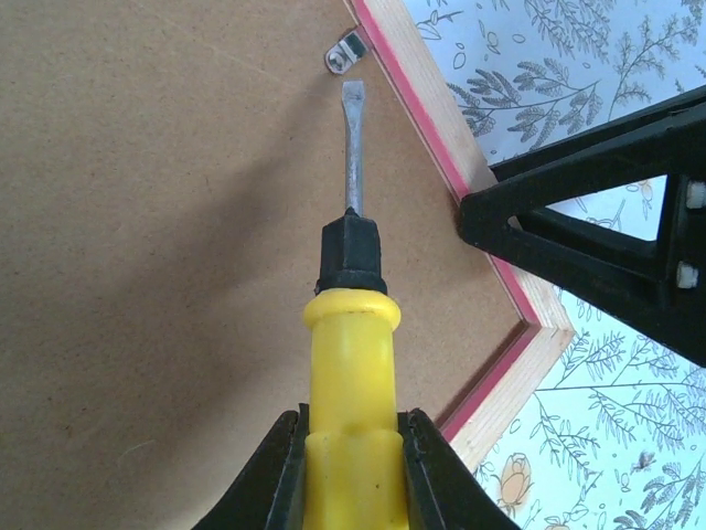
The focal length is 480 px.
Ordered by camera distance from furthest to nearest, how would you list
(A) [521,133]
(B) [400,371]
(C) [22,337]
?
(A) [521,133] → (B) [400,371] → (C) [22,337]

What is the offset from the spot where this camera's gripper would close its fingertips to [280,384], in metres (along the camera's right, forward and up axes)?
(-0.020, 0.036, 0.001)

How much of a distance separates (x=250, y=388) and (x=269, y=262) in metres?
0.03

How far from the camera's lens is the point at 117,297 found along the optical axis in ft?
0.37

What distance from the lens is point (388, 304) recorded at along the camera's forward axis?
0.295ft

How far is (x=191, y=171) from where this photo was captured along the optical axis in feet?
0.40

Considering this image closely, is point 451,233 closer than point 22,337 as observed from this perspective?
No

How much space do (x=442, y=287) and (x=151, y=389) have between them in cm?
9.3

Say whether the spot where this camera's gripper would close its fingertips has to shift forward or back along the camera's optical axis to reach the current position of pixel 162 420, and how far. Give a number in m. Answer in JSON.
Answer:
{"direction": "forward", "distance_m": 0.020}

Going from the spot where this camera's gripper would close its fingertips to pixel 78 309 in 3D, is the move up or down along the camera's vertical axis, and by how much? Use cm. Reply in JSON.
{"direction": "up", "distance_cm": 2.4}

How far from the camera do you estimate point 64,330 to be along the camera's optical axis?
0.11 metres

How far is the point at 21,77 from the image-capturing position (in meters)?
0.10

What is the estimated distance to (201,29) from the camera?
12.3 cm

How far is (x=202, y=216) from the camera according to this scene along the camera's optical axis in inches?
4.79

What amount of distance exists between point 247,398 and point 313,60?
0.319 ft

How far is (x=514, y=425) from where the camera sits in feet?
0.61

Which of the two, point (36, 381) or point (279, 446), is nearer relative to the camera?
point (279, 446)

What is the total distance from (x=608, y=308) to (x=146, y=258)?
0.12 m

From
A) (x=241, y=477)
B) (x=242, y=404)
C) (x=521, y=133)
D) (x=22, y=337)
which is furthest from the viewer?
(x=521, y=133)

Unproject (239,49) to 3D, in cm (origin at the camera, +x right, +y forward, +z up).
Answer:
(-3.1, 12.8, 5.8)

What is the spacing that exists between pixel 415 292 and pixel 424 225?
2.2cm

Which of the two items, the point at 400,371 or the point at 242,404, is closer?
the point at 242,404

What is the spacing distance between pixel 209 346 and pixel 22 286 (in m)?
0.04

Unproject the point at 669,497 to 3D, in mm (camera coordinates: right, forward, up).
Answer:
(156, 236, -115)

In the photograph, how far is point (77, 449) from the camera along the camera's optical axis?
4.18 inches

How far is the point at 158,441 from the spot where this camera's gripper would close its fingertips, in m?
0.05

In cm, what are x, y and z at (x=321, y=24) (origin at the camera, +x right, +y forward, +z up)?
(-0.9, 14.1, 7.1)
